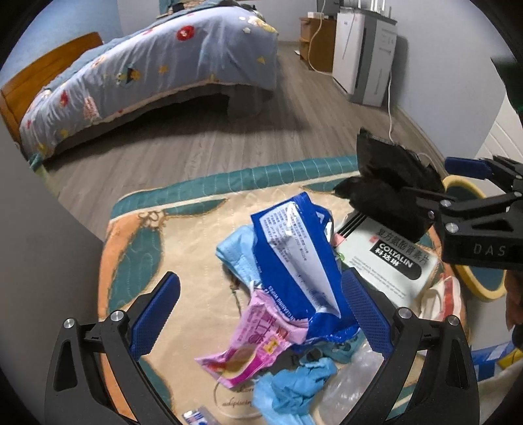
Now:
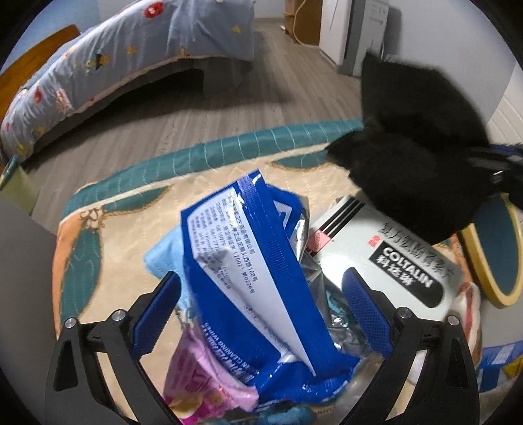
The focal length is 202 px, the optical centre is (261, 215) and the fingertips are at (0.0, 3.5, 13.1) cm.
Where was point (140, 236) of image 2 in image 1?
[201, 235]
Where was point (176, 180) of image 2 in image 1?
[231, 195]
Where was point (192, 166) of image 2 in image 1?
[243, 185]
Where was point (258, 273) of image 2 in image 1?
[308, 248]
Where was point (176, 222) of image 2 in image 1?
[233, 226]
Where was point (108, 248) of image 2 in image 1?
[169, 244]
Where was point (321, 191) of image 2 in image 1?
[337, 208]
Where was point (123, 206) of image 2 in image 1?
[184, 211]
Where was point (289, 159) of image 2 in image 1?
[315, 184]
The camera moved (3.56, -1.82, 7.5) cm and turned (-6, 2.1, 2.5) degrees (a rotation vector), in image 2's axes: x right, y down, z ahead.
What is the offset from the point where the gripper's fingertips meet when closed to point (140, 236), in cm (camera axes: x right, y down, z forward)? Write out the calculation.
Match in image 1: (201, 235)
Lens distortion: too large to triangulate
Estimated depth: about 17.5 cm
Right of the camera: about -12.1 cm
Down from the camera: about 2.1 cm
From the fingertips = (right, down, depth) - fingertips = (-12.1, 2.1, 17.5) - (0.0, 3.5, 13.1) = (-12.1, -1.4, 4.4) cm
Between the fingers? no
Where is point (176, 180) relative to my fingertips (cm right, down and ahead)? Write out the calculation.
Match in image 1: (231, 195)
Lens distortion: too large to triangulate
Estimated depth: about 19.4 cm
Right of the camera: about -8.9 cm
Down from the camera: about -3.7 cm
From the fingertips = (right, down, depth) - fingertips = (-8.9, -3.7, 19.4) - (0.0, 3.5, 13.1) = (-8.9, -7.2, 6.3) cm
Between the fingers? no
